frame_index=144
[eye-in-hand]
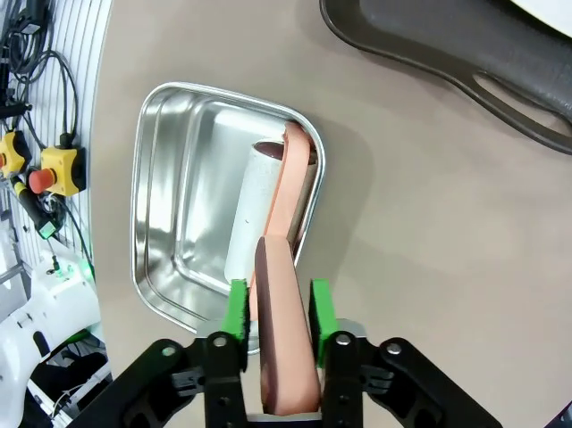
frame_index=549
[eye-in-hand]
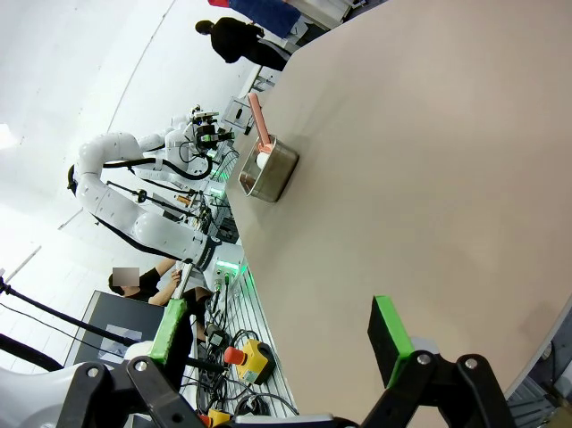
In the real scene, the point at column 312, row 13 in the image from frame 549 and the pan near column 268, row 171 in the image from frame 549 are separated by 447.8 centimetres, point to point.
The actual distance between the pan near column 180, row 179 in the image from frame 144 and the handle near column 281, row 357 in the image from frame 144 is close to 19.2 centimetres.
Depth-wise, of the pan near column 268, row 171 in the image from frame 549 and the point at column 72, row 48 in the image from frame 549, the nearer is the pan near column 268, row 171 in the image from frame 549.
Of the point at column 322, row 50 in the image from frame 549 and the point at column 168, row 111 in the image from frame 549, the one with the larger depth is the point at column 168, row 111 in the image from frame 549.
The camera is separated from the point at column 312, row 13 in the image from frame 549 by 398.3 centimetres.
